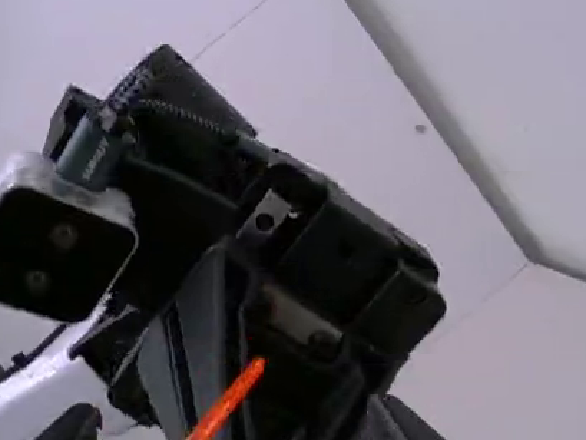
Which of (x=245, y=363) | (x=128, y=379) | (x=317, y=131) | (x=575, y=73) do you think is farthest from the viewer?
(x=317, y=131)

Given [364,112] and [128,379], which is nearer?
[128,379]

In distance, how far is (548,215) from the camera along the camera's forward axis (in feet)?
2.888

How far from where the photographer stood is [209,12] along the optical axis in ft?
2.703

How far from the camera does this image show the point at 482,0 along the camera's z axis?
661 millimetres

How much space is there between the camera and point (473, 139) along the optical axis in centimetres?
91.9

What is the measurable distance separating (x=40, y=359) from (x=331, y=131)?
26.22 inches

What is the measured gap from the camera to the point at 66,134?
163 millimetres

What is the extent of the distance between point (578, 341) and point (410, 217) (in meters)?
0.296

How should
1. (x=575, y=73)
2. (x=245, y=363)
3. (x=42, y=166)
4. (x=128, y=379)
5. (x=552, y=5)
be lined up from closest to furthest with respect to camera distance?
(x=245, y=363) < (x=42, y=166) < (x=128, y=379) < (x=552, y=5) < (x=575, y=73)

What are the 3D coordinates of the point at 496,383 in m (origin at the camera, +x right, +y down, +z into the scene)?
(0.281, 0.228, 0.813)

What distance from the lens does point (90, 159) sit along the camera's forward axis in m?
0.157

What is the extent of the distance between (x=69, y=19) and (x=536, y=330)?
813mm

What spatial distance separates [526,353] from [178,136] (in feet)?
2.432

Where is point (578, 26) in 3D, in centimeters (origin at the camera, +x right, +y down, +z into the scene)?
(27.1, -18.5, 56.8)

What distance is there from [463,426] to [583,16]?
52.3 cm

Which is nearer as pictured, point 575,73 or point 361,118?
point 575,73

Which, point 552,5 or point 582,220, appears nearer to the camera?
point 552,5

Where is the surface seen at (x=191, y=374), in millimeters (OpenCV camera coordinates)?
(-26, 40, 143)

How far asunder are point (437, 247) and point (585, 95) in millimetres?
383

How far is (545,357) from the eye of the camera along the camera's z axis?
31.47 inches

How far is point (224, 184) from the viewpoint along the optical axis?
0.226 metres

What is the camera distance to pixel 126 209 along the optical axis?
168mm
